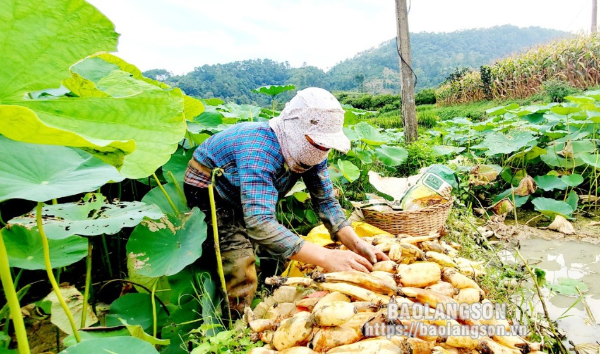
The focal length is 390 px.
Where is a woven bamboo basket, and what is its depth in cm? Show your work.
Pixel: (410, 219)
Edge pixels: (365, 222), (447, 217)
Span in pixels = √((447 - 365)² + (222 - 217)²) = 82 px
Physical span ≈ 43.6 cm
Depth = focal length · physical span / span in pixels = 390 · 43.6 / 82 = 207.4 cm
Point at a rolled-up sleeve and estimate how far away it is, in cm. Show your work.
Pixel: (263, 204)
Edge pixels: (245, 147), (282, 257)
Span in pixels = √((282 - 245)² + (257 - 147)²) = 116 px
Physical span ≈ 48.1 cm
Depth = focal length · physical span / span in pixels = 390 · 48.1 / 116 = 161.7 cm
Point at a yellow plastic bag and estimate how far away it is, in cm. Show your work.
Pixel: (326, 239)
Edge pixels: (281, 274), (369, 224)
Span in pixels = √((369 - 281)² + (274 - 224)²) = 101 px
Physical span ≈ 53.3 cm
Depth = focal length · physical span / span in pixels = 390 · 53.3 / 101 = 205.8 cm
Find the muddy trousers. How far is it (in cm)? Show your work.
Pixel: (228, 249)
Edge pixels: (204, 188), (249, 305)
Span in pixels = √((249 - 204)² + (305 - 188)²) = 125 px
Physical span ≈ 61.5 cm
Depth = focal length · physical span / span in pixels = 390 · 61.5 / 125 = 191.9 cm
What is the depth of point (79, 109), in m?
0.79
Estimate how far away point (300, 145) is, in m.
1.62
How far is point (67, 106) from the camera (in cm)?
79.3
